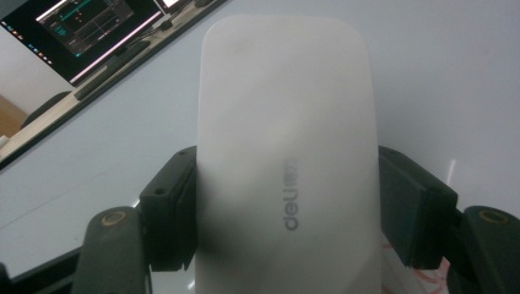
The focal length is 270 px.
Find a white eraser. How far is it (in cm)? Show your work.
Position in the image: (287, 181)
Opposite edges: (198, 154), (377, 154)
Apparent span = 377 - 198 = 179 px
Physical span: about 6.1 cm
Distance = focal length * physical span / apparent span = 270 * 6.1 / 179 = 9.2 cm
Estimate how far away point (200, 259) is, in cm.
8.5
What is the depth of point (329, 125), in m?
0.091
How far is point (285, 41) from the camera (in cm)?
9.5
